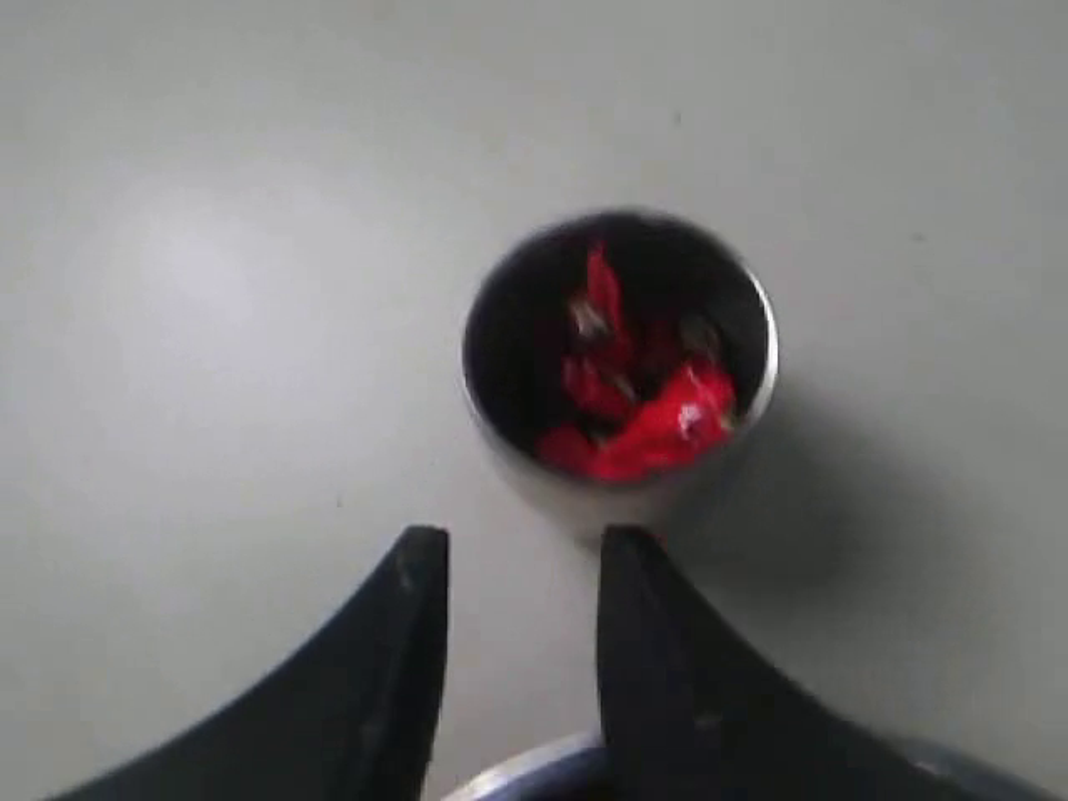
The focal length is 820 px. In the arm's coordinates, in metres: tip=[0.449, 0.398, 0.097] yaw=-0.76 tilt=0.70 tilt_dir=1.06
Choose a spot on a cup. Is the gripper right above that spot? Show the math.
Cup: pixel (618, 351)
Where the gripper would land: (601, 609)
Gap right in the picture ~ 0.009 m
Gap up in the picture ~ 0.056 m
Picture right, in the arm's axes = (cos(yaw), sin(yaw)) = (cos(-0.76), sin(-0.76)) = (0.725, -0.689)
Picture up, in the arm's axes = (-sin(yaw), cos(yaw)) = (0.689, 0.725)
Move = gap right * picture right + gap up * picture up = 0.009 * (0.725, -0.689) + 0.056 * (0.689, 0.725) = (0.045, 0.034) m
New position = tip + move = (0.449, 0.398) + (0.045, 0.034) = (0.494, 0.432) m
Distance to move = sqrt(0.045**2 + 0.034**2) = 0.056 m
Lined up (within 0.02 m)? 0.056 >= 0.02, so no
